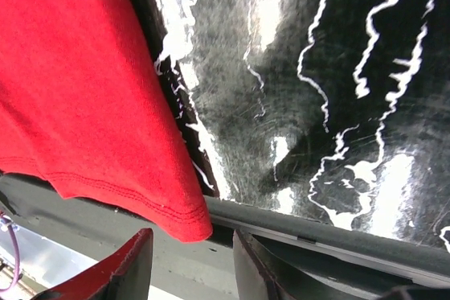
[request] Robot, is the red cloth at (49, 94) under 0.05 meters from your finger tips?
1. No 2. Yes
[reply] 1
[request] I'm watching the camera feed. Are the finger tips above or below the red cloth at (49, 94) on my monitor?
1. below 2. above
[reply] 1
